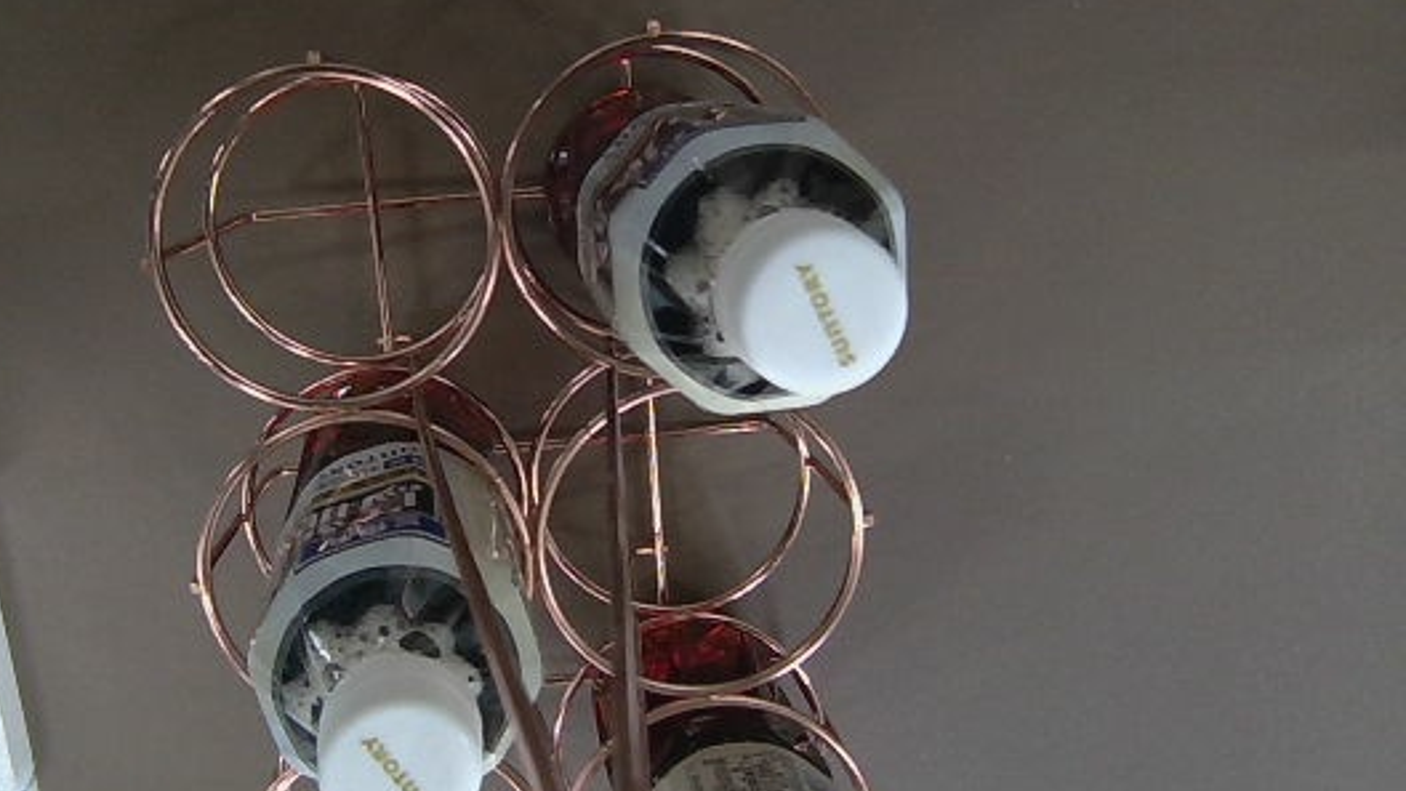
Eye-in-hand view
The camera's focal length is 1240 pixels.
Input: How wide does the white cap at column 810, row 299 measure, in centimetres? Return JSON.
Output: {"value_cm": 3.8}
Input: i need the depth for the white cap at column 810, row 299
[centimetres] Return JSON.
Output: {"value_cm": 23.6}
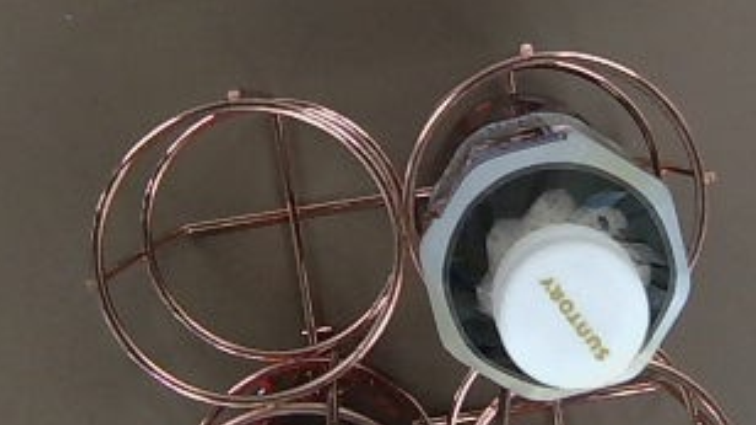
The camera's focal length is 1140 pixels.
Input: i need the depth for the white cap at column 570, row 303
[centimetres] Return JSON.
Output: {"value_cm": 23.6}
